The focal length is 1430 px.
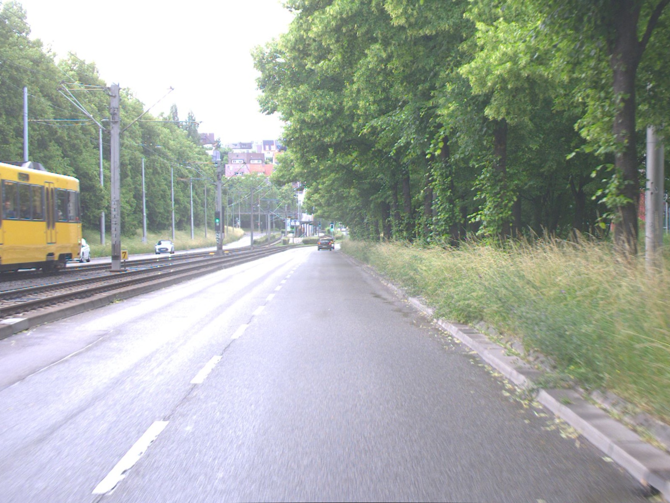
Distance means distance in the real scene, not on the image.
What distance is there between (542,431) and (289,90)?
39.0 metres

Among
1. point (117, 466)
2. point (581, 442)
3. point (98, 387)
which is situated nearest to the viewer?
point (117, 466)

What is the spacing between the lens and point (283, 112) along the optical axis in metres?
57.2

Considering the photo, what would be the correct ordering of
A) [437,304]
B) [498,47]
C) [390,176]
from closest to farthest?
[498,47]
[437,304]
[390,176]

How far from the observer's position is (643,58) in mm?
16850

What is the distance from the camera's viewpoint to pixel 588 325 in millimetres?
12338

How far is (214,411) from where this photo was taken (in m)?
11.9

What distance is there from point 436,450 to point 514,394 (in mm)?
3571

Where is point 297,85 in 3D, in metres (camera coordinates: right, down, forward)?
(-1.25, -5.54, 48.38)

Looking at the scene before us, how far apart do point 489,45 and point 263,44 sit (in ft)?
79.6

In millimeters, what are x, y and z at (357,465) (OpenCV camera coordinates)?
(146, 1372, 9282)

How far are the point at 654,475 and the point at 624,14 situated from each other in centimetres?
926

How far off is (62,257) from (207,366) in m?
35.4

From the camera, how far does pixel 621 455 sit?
372 inches

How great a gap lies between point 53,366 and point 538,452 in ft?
23.3

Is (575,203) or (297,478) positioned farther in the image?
(575,203)

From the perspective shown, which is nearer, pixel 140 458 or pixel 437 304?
pixel 140 458

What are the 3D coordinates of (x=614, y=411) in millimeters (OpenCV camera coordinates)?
(2177, 1238, 11179)

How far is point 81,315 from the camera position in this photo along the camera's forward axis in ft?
80.7

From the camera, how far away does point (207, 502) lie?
8009 millimetres

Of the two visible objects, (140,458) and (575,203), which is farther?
(575,203)

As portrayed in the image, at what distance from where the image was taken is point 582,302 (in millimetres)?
14705

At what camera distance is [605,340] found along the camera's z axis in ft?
37.4
